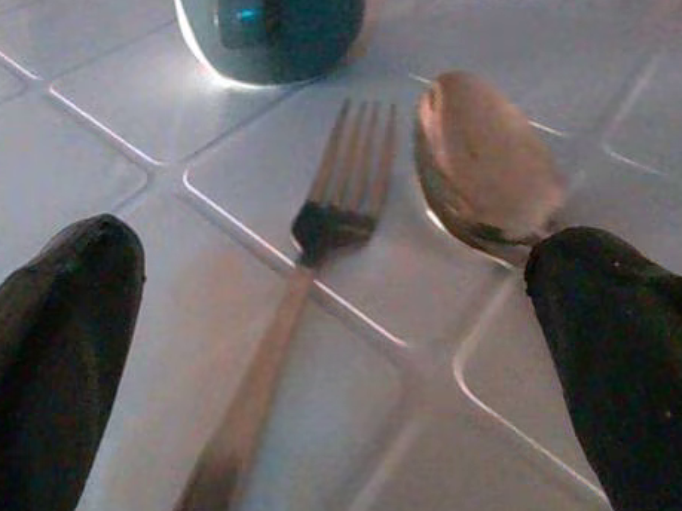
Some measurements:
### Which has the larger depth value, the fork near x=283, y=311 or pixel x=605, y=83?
pixel x=605, y=83

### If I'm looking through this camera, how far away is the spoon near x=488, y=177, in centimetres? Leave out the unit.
15.9

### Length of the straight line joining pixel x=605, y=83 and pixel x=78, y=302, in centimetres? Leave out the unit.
21.0

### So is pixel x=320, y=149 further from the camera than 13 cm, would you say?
yep

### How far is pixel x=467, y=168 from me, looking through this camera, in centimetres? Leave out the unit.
15.9

